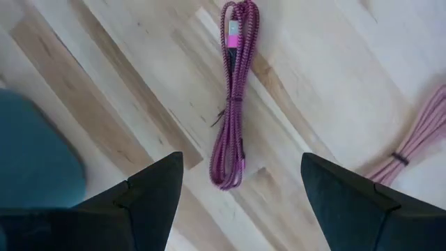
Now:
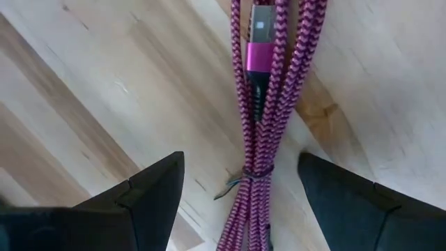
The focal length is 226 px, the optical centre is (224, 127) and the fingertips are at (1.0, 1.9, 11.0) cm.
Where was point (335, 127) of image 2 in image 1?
[271, 79]
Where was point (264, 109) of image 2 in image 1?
[235, 65]
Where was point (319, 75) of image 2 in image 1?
[261, 53]
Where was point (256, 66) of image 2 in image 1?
[232, 46]
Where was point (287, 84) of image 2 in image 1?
[245, 53]
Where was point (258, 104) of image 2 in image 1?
[232, 63]
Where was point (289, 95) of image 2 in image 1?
[246, 59]
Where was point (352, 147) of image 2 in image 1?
[280, 89]
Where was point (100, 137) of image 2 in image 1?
[147, 95]
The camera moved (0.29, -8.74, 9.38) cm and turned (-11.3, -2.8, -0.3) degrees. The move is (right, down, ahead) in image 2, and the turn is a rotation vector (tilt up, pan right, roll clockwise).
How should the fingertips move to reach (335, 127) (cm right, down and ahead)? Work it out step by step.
Match in image 1: (271, 79)
Lens distortion: small
Corrected for the turn = (271, 79) rotated by (11.3, 2.8, 0.3) degrees = (287, 29)
Shift in y = 29 - 127 = -98 px
Pixels from centre = 29 - 127 = -98 px
Depth = (focal length * move down - pixels from centre * move ahead) / shift = (226 * (-8.74) - (-98) * 9.38) / (-98) = (-1975.24 - (-919.24)) / (-98) = -1056 / (-98) = 10.8 cm
Right of the camera = (x - centre x) * depth / focal length = (335 - 224) * 10.8 / 226 = 5.3 cm
Down from the camera = (y - centre y) * depth / focal length = (127 - 127) * 10.8 / 226 = 0.0 cm
From the fingertips = (right, down, depth) - fingertips = (5.3, 0.0, 10.8) - (1.0, 1.9, 11.0) = (4.3, -1.9, -0.2) cm
Would the fingertips close on that exact spot? no
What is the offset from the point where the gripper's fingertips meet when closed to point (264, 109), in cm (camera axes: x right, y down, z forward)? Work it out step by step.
Match in image 1: (235, 65)
Lens distortion: small
Corrected for the turn = (235, 65) rotated by (11.3, 2.8, 0.3) degrees = (248, 13)
Shift in y = 13 - 109 = -96 px
Pixels from centre = 13 - 127 = -114 px
Depth = (focal length * move down - pixels from centre * move ahead) / shift = (226 * (-8.74) - (-114) * 9.38) / (-96) = (-1975.24 - (-1069.32)) / (-96) = -905.92 / (-96) = 9.4 cm
Right of the camera = (x - centre x) * depth / focal length = (264 - 224) * 9.4 / 226 = 1.7 cm
Down from the camera = (y - centre y) * depth / focal length = (109 - 127) * 9.4 / 226 = -0.7 cm
From the fingertips = (right, down, depth) - fingertips = (1.7, -0.7, 9.4) - (1.0, 1.9, 11.0) = (0.7, -2.6, -1.6) cm
Would the fingertips close on that exact spot? no
